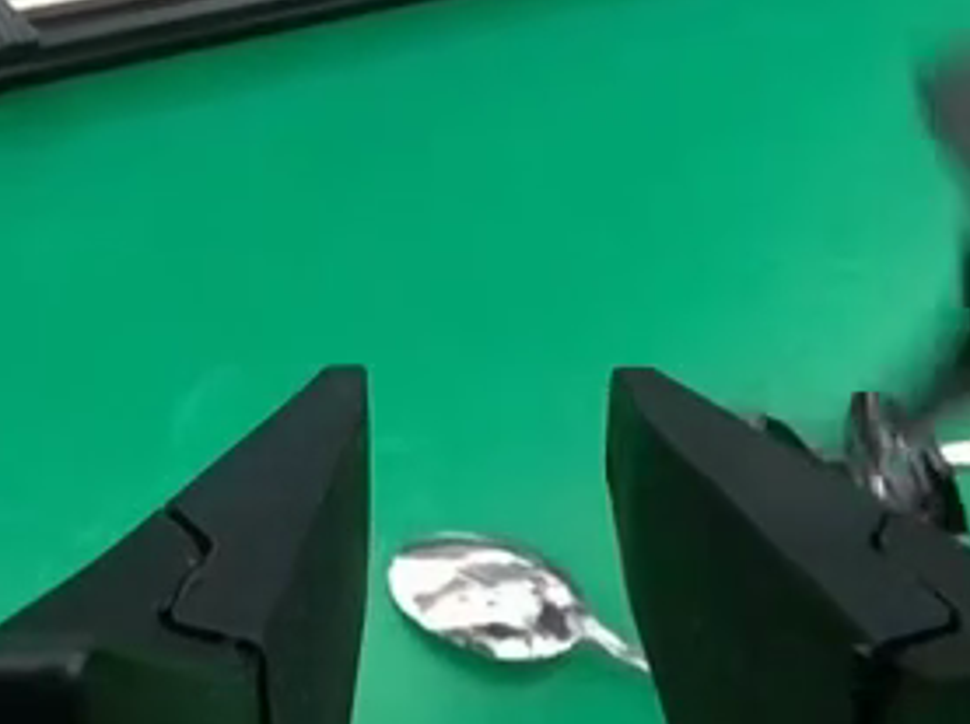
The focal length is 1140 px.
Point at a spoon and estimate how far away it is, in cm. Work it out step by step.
Pixel: (481, 592)
Edges: (504, 659), (538, 556)
Apparent size = √((538 - 504)² + (659 - 556)²) = 108 px
Real size ≈ 2.9 cm
Depth = focal length × real size / apparent size = 1140 × 2.9 / 108 = 30.6 cm
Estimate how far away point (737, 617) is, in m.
0.076
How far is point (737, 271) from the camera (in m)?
0.415
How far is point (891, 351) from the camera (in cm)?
40.9
